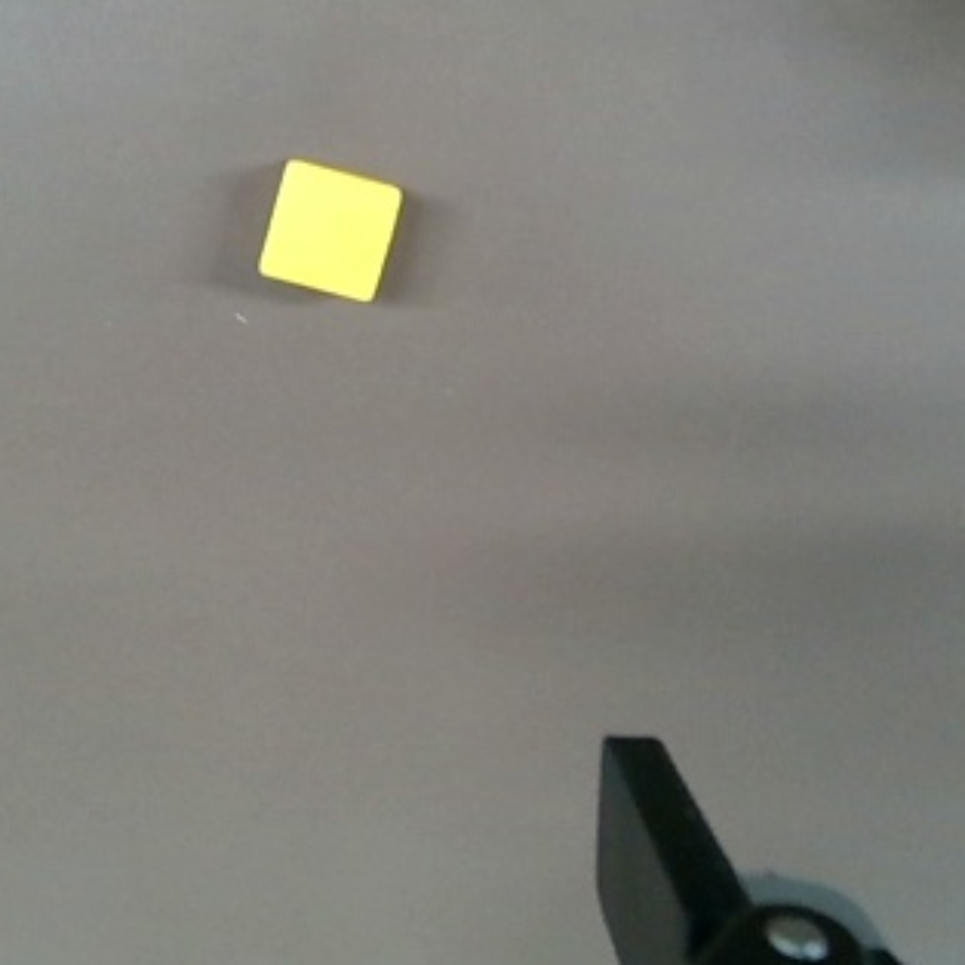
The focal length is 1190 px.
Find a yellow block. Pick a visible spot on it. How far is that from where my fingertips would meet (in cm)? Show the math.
Where the fingertips would meet: at (261, 766), depth ≈ 16.4 cm
Yellow block: at (327, 238), depth ≈ 49.7 cm
Forward = object depth − fingertip depth = 49.7 − 16.4 = 33.3 cm
Right of the fingertips ≈ 0.6 cm
Down from the fingertips ≈ -10.0 cm
Distance = √(forward² + right² + down²) = √(33.3² + 0.6² + (-10.0)²) = 34.8 cm
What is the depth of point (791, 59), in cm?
53.2
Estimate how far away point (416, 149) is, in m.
0.54
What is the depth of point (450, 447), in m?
0.56
